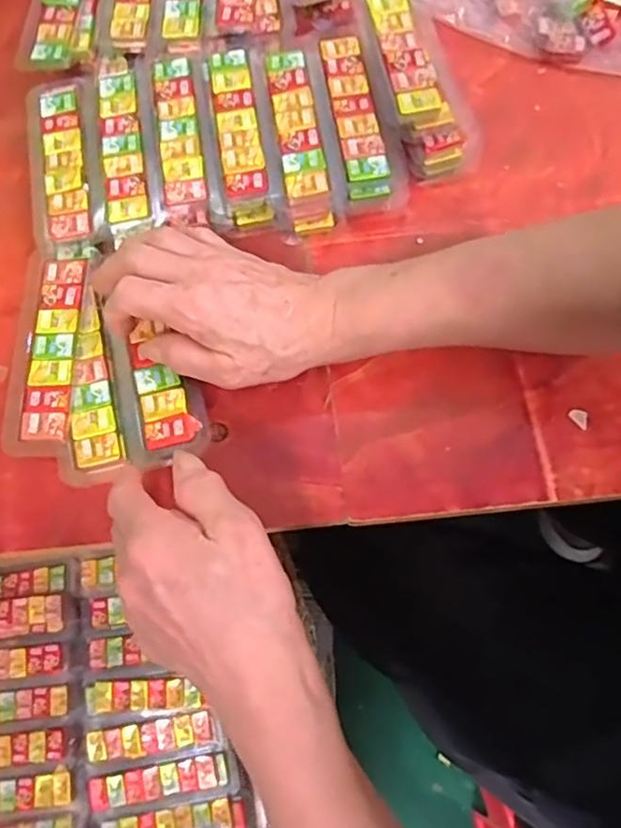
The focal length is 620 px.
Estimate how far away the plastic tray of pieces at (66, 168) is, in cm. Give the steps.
Edge pixels: (58, 83), (72, 256)
Real size ~ 11.6 cm
Size in the image = sqrt((72 - 58)**2 + (256 - 83)**2) = 174 px
Depth = focal length * real size / size in the image = 620 * 11.6 / 174 = 41.3 cm
